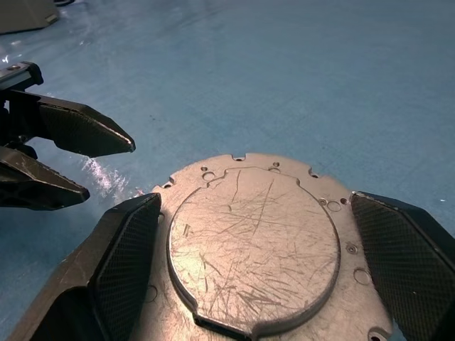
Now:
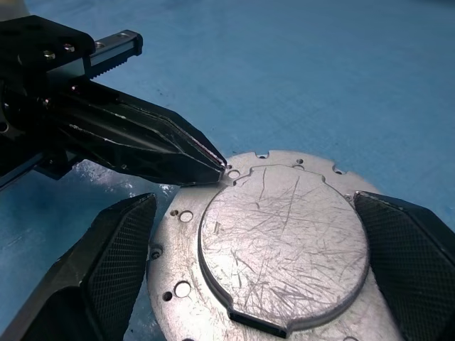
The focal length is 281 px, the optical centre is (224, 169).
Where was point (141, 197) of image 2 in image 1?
on the gripper
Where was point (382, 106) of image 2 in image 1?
[370, 104]
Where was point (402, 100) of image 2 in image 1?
[390, 95]
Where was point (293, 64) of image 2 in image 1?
[280, 73]
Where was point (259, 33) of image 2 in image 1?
[248, 47]
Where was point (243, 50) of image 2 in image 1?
[232, 65]
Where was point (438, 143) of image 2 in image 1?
[428, 135]
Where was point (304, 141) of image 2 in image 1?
[291, 149]
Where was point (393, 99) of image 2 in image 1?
[381, 95]
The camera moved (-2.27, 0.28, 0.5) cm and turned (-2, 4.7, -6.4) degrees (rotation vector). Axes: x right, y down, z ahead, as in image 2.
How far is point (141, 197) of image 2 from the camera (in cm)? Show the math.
Same point in image 1: it moves with the camera, so can't triangulate
Estimated depth ≈ 9.0 cm
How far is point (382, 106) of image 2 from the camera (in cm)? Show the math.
Same point in image 1: (370, 104)
Lens distortion: small
Without the rotation = (370, 104) rotated by (2, -4.7, 6.4) degrees = (349, 111)
Disparity in x = 349 − 382 = -33 px
Pixels from centre = 349 − 224 = 125 px
Depth = (focal length × move right − pixels from centre × move ahead) ÷ disparity = (281 × (-2.27) − 125 × 0.5) ÷ (-33) = (-637.87 − 62.5) ÷ (-33) = -700.37 ÷ (-33) = 21.2 cm
